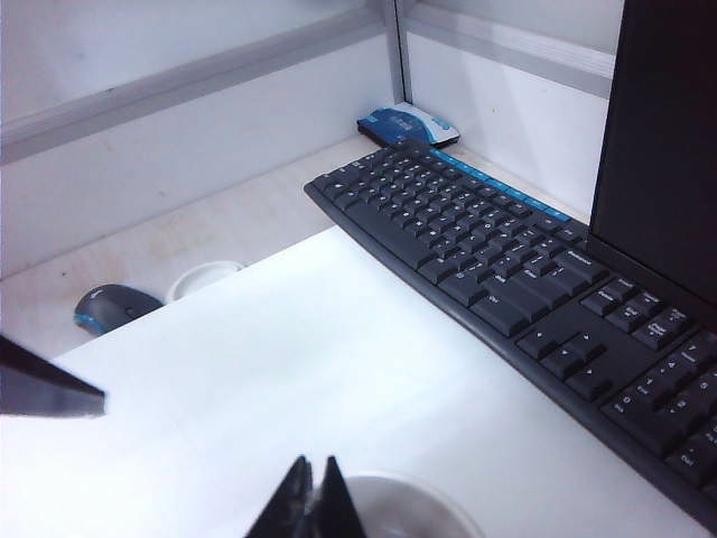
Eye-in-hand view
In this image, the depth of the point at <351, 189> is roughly 0.503 m.
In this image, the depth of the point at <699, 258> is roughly 0.233 m.
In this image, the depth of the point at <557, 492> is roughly 0.277 m.
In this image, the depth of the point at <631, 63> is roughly 0.219 m.
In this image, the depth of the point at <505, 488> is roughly 0.283 m.
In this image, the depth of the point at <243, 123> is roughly 0.653 m.
